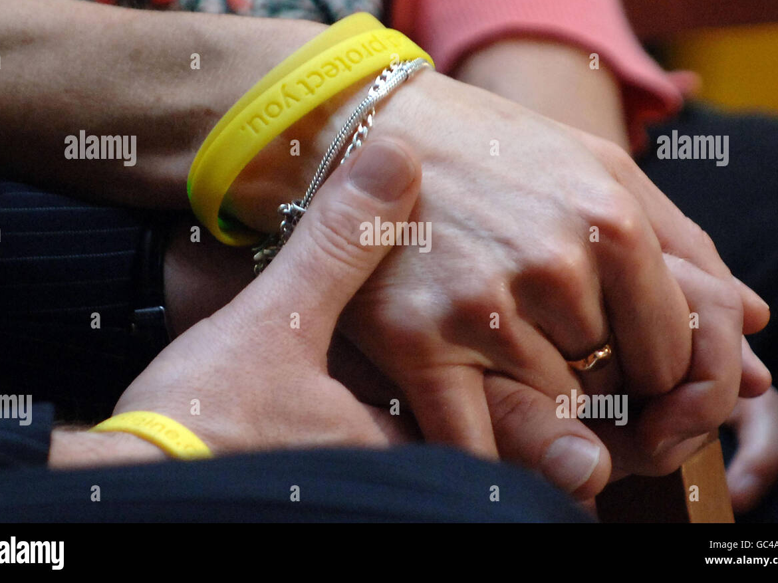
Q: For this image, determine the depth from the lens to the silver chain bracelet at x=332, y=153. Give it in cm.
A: Roughly 29.4cm.
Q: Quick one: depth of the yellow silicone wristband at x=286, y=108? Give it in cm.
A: Around 29.2cm.
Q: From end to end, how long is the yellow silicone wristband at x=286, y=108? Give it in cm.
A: 6.6cm, roughly.
